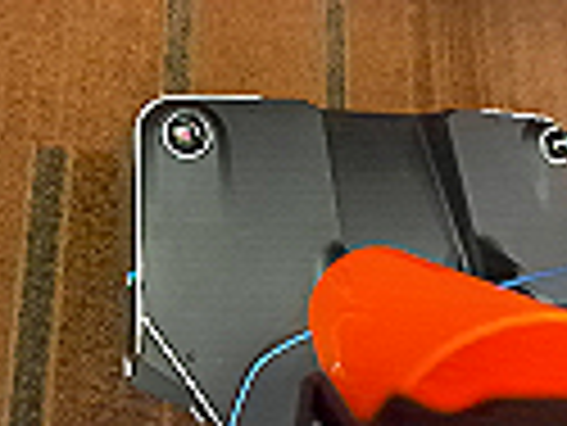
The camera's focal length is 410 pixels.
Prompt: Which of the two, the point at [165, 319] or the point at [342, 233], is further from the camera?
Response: point at [342, 233]

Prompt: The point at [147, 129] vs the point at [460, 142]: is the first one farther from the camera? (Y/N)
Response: N

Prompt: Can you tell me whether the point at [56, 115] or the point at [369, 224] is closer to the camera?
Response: point at [369, 224]

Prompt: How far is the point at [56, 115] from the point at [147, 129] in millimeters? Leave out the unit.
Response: 327

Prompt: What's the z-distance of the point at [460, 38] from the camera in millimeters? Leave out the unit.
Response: 994

